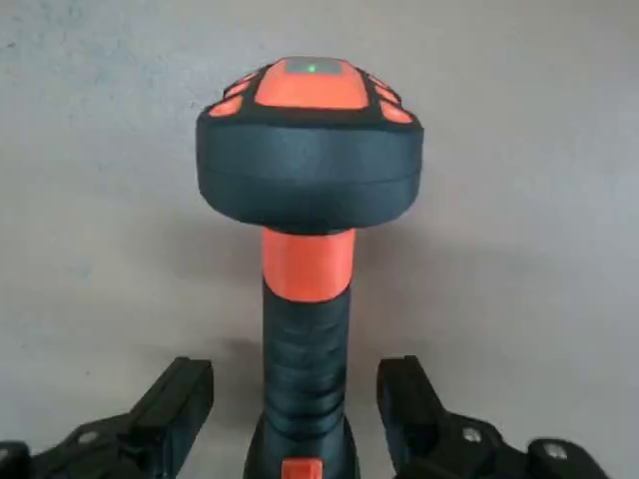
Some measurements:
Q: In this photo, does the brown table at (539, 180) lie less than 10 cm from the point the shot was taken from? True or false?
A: false
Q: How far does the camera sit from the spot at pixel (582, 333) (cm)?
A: The camera is separated from the spot at pixel (582, 333) by 20.4 cm.
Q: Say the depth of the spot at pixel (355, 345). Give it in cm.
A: From where the picture was taken, the spot at pixel (355, 345) is about 20.2 cm away.
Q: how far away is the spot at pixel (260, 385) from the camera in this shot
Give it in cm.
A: The distance between the lens and the spot at pixel (260, 385) is 20.5 cm.
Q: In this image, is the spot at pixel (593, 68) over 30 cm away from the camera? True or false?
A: false
